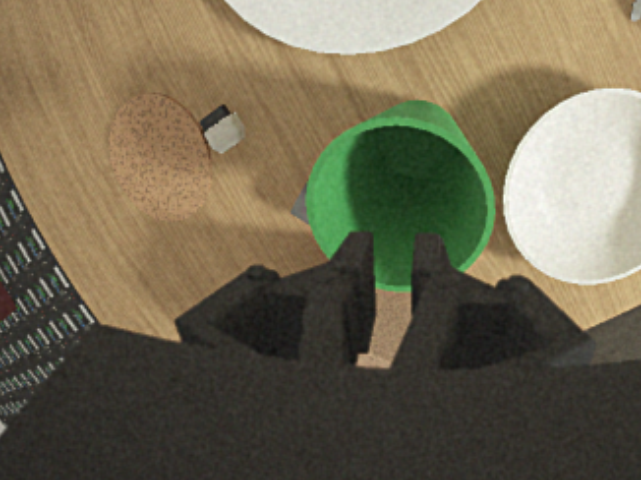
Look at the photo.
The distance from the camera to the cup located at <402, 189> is 25.3 cm.
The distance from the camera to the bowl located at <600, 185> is 23.4 cm.
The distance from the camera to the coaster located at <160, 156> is 31.5 cm.
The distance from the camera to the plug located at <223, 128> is 27.8 cm.
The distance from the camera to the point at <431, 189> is 24.7 cm.
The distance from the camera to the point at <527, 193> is 24.3 cm.
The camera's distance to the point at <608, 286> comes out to 26.8 cm.
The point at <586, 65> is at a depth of 20.6 cm.
